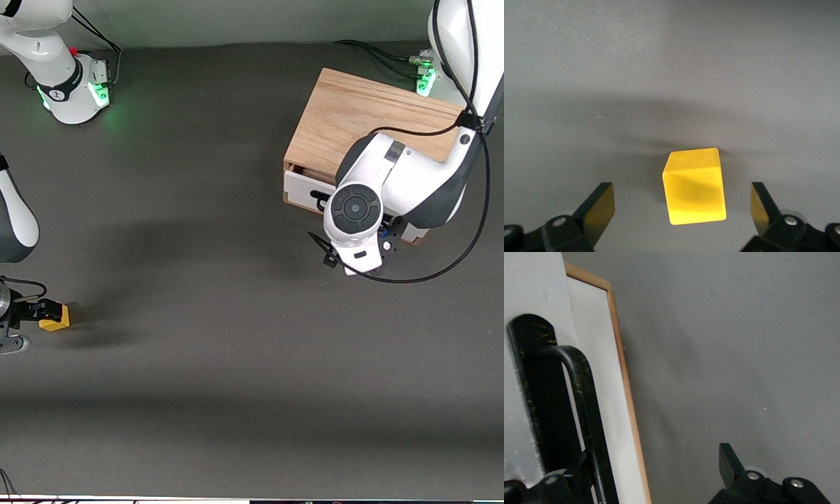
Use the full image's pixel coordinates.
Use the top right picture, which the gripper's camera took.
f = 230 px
Question: How broad is the block near column 694, row 186?
Answer: 4.9 cm

Question: So how far away from us is the block near column 694, row 186 in this picture?
Answer: 19.5 cm

